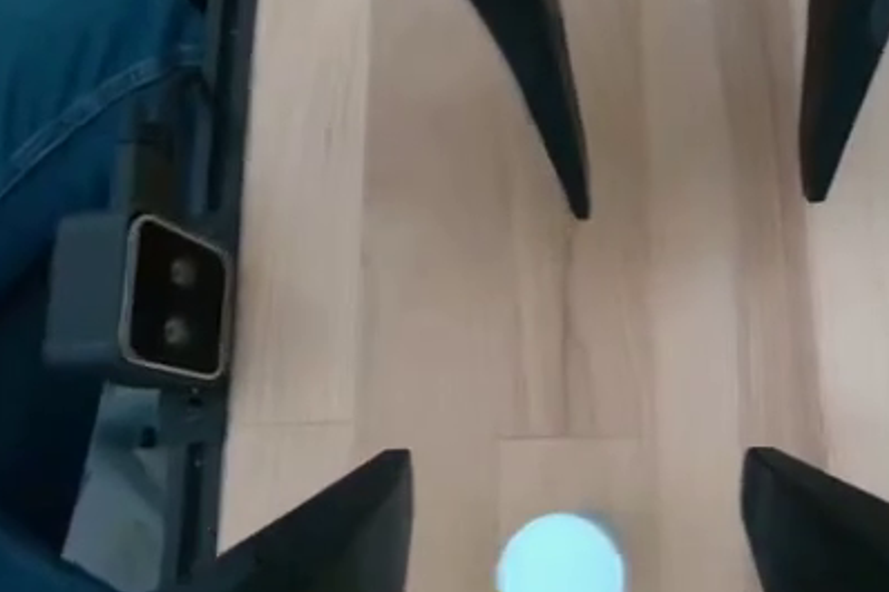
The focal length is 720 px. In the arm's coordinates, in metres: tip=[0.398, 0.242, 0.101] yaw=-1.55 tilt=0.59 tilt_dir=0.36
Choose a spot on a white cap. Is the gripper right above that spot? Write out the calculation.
White cap: pixel (559, 564)
Spot straight below the gripper: (621, 482)
Offset right in the picture ≈ -0.009 m
Offset up in the picture ≈ -0.018 m
Picture right, in the arm's axes = (cos(yaw), sin(yaw)) = (cos(-1.55), sin(-1.55)) = (0.021, -1.000)
Picture up, in the arm's axes = (-sin(yaw), cos(yaw)) = (1.000, 0.021)
Move = offset right * picture right + offset up * picture up = -0.009 * (0.021, -1.000) + (-0.018) * (1.000, 0.021) = (-0.018, 0.009) m
New position = tip + move = (0.398, 0.242) + (-0.018, 0.009) = (0.380, 0.251) m
Length of the move = sqrt((-0.018)^2 + 0.009^2) = 0.02012 m
Lined up (within 0.02 m)? 0.02012 >= 0.02, so no
